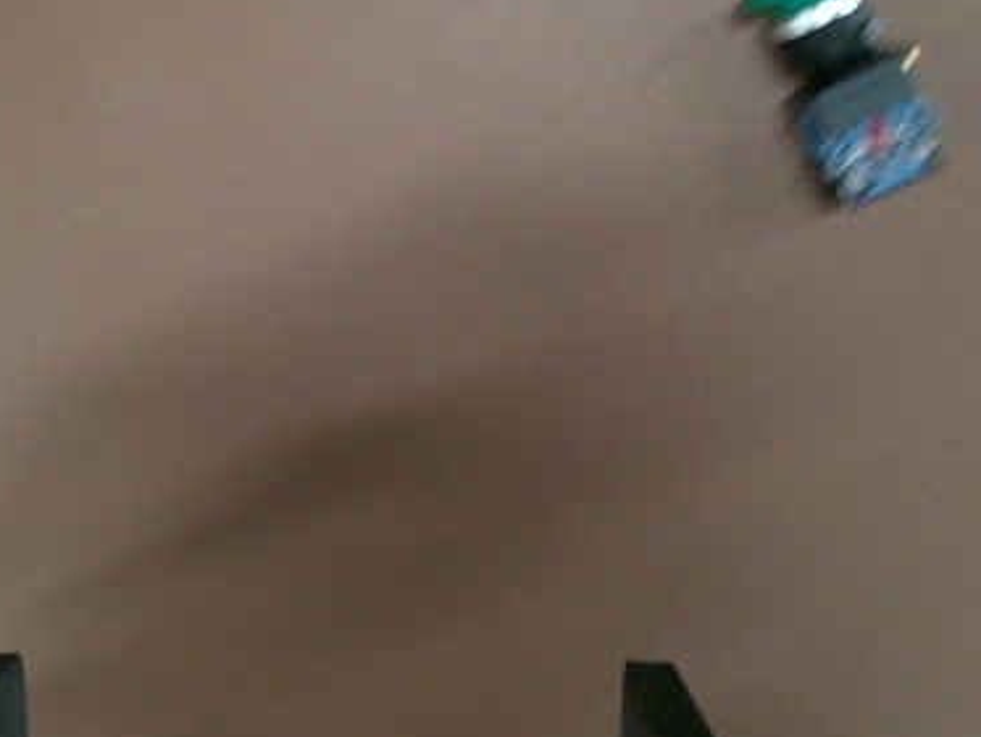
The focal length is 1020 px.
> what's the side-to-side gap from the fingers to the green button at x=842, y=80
15.5 centimetres right
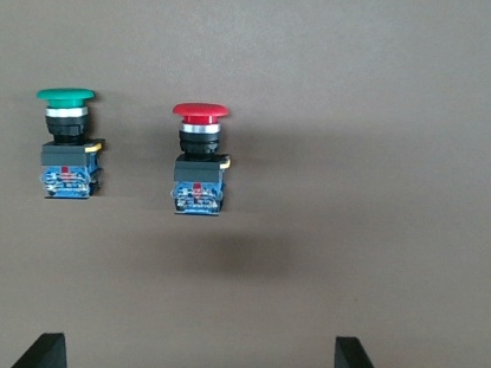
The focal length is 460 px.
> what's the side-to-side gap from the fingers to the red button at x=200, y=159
1.2 centimetres left
